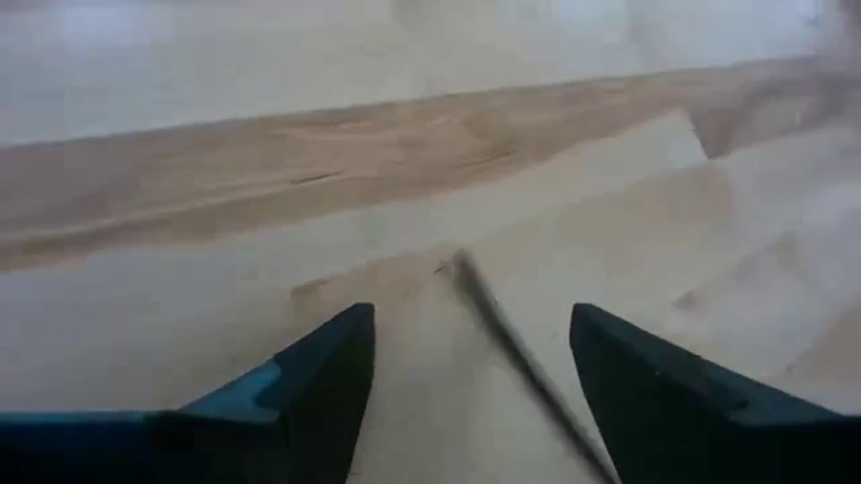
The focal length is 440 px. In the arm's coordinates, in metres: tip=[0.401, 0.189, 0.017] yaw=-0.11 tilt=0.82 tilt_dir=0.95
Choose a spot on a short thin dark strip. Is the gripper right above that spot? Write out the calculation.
Short thin dark strip: at (467, 277)
Where the gripper would land: (456, 327)
Error right in the picture: about 0.004 m
Error up in the picture: about 0.013 m
Picture right, in the arm's axes = (cos(yaw), sin(yaw)) = (cos(-0.11), sin(-0.11)) = (0.994, -0.110)
Picture up, in the arm's axes = (-sin(yaw), cos(yaw)) = (0.110, 0.994)
Move = error right * picture right + error up * picture up = 0.004 * (0.994, -0.110) + 0.013 * (0.110, 0.994) = (0.005, 0.012) m
New position = tip + move = (0.401, 0.189) + (0.005, 0.012) = (0.406, 0.201) m
Length of the move = sqrt(0.005^2 + 0.012^2) = 0.013 m
Lined up (within 0.02 m)? 0.013 < 0.02, so yes
